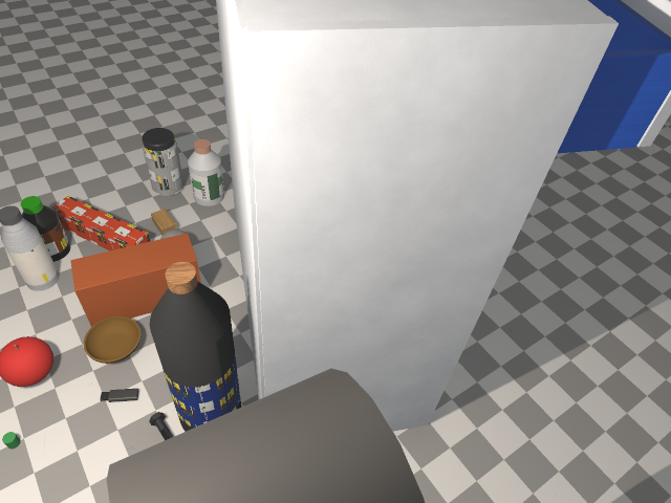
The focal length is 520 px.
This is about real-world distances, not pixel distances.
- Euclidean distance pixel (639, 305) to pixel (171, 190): 0.913 m
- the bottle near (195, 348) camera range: 0.558 m
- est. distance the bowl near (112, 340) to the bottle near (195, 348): 0.331 m
